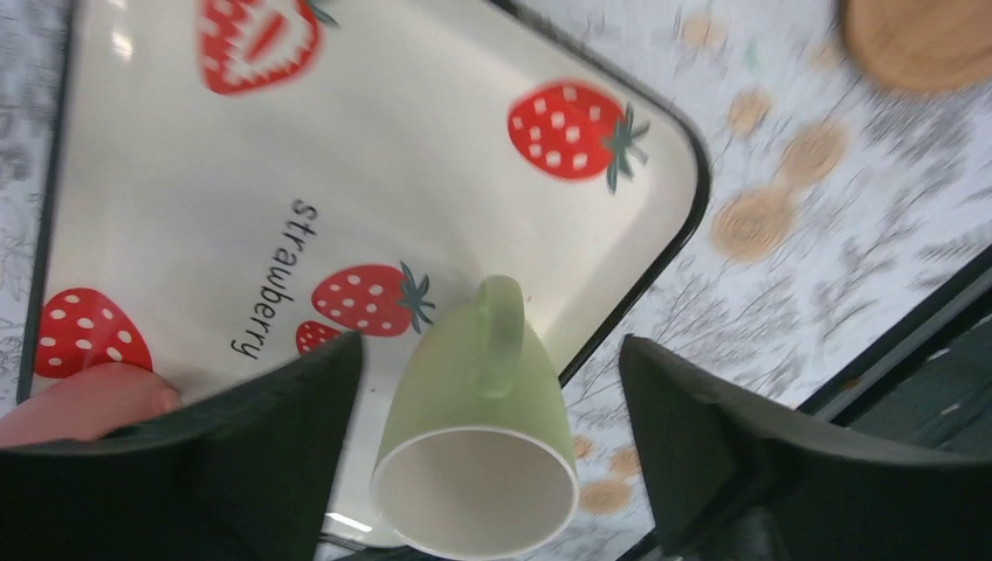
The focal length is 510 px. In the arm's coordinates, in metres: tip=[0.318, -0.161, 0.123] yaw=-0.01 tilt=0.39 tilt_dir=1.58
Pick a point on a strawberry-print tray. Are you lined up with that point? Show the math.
Strawberry-print tray: at (329, 157)
Spot straight below the gripper: (495, 220)
Gap right in the image ≈ -0.077 m
Gap up in the image ≈ 0.030 m
Image right, in the arm's axes = (cos(yaw), sin(yaw)) = (cos(-0.01), sin(-0.01)) = (1.000, -0.010)
Image up, in the arm's axes = (-sin(yaw), cos(yaw)) = (0.010, 1.000)
Move = gap right × image right + gap up × image up = -0.077 × (1.000, -0.010) + 0.030 × (0.010, 1.000) = (-0.077, 0.031) m
New position = tip + move = (0.318, -0.161) + (-0.077, 0.031) = (0.241, -0.130) m
Length of the move = √((-0.077)² + 0.031²) = 0.083 m
Lined up (within 0.02 m)? 0.083 ≥ 0.02, so no
